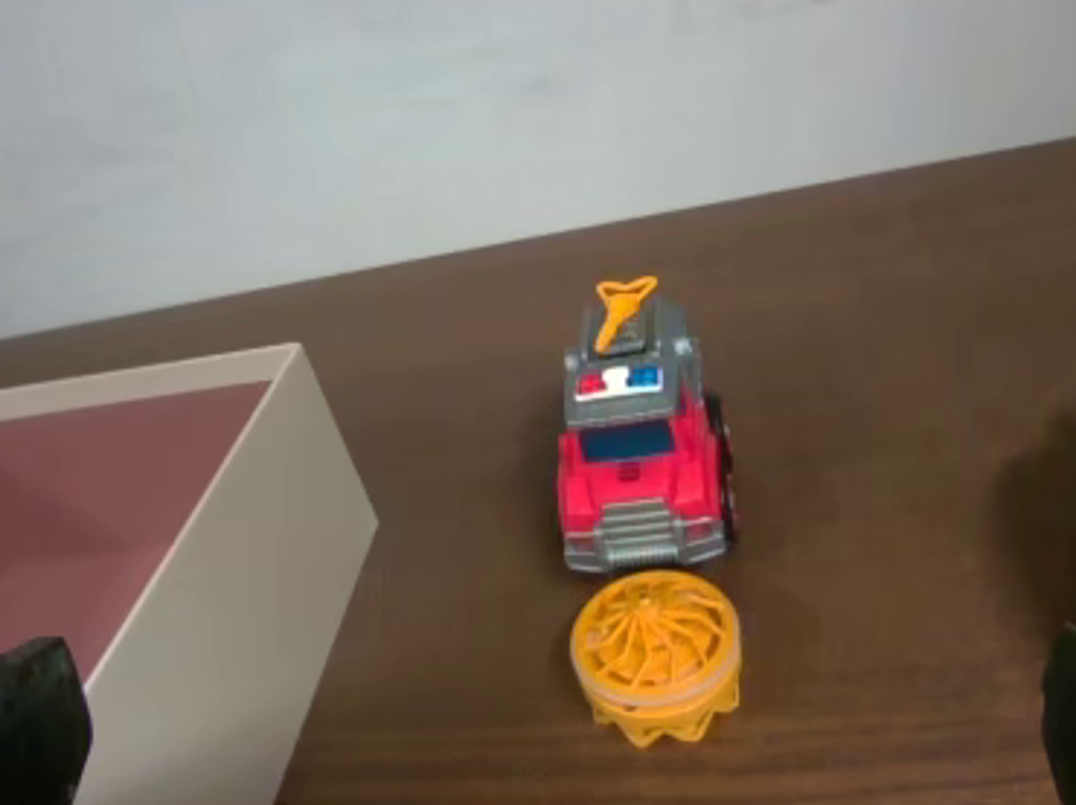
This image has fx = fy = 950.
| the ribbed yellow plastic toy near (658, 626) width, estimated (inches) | 2.0 |
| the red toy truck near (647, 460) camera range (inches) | 12.8 |
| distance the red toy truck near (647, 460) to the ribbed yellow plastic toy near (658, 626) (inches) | 2.4 |
